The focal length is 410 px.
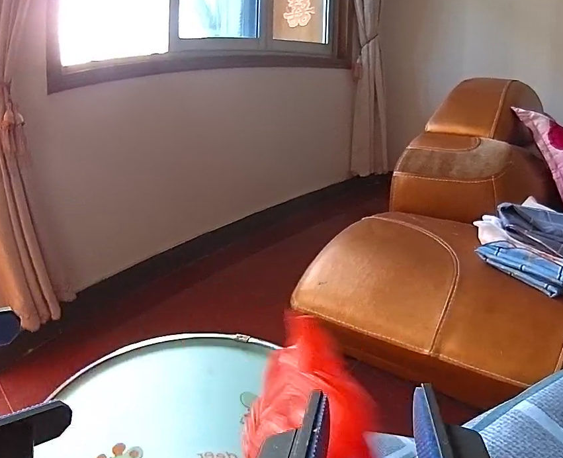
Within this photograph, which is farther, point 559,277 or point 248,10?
point 248,10

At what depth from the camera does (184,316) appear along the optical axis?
4.866 ft

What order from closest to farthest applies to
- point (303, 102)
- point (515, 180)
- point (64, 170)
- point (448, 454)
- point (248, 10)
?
point (448, 454) < point (515, 180) < point (64, 170) < point (248, 10) < point (303, 102)

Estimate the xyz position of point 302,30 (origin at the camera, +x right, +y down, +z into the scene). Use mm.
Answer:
(75, -1263, 2375)

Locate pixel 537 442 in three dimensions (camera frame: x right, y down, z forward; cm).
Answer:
(13.0, 10.9, 15.9)

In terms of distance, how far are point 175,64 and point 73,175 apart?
1.974ft

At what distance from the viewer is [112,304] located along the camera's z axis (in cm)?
156.8

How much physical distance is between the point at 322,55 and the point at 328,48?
0.324 ft

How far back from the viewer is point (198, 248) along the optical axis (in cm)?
190.1

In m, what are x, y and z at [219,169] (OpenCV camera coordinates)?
(-0.298, -0.282, 1.912)

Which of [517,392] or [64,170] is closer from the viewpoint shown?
[517,392]

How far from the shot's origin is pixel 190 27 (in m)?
1.70

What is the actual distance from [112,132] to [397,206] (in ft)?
3.53

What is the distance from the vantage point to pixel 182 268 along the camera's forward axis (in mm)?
1845

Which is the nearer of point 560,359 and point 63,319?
point 560,359

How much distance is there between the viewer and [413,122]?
2.64m

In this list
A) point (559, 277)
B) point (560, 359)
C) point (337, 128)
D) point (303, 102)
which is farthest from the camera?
point (337, 128)

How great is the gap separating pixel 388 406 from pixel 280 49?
72.91 inches

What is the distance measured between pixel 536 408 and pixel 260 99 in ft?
6.51

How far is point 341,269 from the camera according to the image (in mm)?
948

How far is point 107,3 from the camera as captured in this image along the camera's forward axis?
1.31 meters

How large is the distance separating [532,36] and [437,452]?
2.70 meters

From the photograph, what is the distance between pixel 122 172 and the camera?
4.991ft
